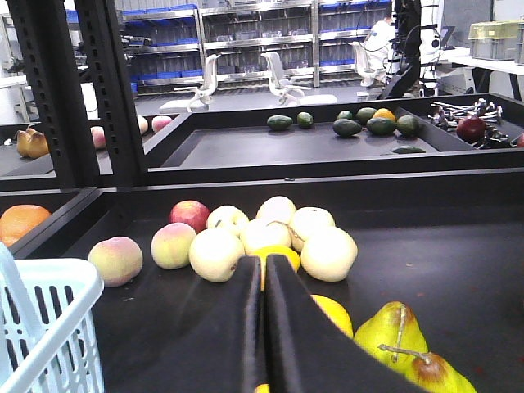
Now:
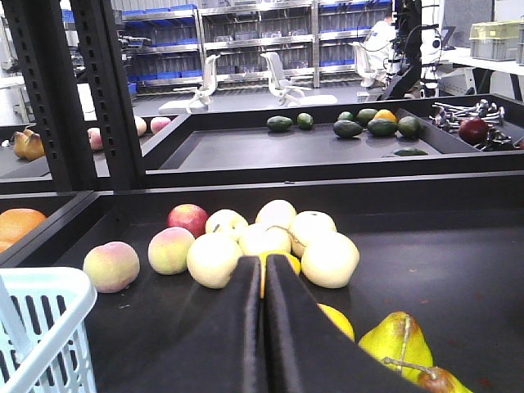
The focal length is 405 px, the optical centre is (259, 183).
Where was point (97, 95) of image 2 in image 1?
[100, 93]
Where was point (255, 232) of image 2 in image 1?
[255, 228]
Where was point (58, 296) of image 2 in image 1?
[66, 287]
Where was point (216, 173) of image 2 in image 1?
[217, 171]
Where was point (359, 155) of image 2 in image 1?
[358, 153]
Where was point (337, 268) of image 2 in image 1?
[336, 262]
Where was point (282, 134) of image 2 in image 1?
[282, 133]
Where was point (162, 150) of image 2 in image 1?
[163, 148]
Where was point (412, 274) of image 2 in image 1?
[409, 268]
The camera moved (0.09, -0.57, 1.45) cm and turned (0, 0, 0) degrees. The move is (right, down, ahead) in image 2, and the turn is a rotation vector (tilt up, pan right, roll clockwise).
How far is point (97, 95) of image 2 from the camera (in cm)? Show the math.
Match in image 1: (100, 93)
Lens distortion: small
Corrected for the turn = (100, 93) rotated by (0, 0, 0) degrees = (100, 93)
Disparity in x = 100 - 97 = 3 px, too small to triangulate
Depth by eye ≈ 79.4 cm
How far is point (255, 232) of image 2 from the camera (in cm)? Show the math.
Match in image 1: (255, 228)
Lens distortion: small
Corrected for the turn = (255, 228) rotated by (0, 0, 0) degrees = (255, 228)
Disparity in y = 228 - 232 = -4 px, too small to triangulate
Depth by eye ≈ 63.2 cm
